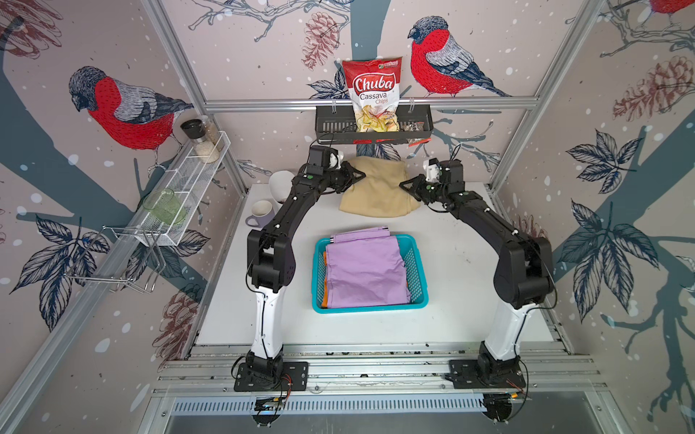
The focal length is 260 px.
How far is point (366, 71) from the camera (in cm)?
80.0
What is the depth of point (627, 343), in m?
0.676
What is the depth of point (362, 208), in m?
0.865
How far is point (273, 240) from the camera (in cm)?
58.9
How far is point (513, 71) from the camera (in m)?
0.894
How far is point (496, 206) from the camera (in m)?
1.190
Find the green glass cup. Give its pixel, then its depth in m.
(164, 202), 0.700 m
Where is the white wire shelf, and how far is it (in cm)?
(165, 219), 68.3 cm
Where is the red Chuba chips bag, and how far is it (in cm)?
(374, 84), 81.5 cm
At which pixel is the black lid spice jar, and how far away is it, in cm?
(196, 130), 79.8 cm
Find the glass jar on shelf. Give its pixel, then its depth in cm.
(208, 151), 84.2 cm
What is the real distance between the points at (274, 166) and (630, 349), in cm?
131.6
